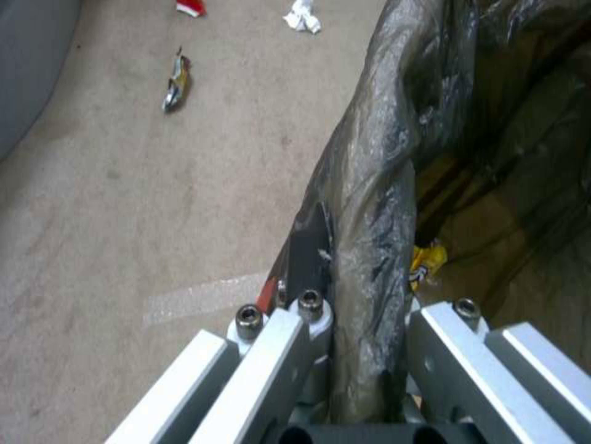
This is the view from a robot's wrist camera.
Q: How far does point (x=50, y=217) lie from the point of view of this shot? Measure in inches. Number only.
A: 24.9
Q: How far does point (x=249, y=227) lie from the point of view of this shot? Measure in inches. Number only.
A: 24.4
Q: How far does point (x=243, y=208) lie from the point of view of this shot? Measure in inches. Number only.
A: 25.3
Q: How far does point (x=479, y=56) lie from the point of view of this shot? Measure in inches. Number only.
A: 6.1
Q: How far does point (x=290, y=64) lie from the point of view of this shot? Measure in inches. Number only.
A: 36.8
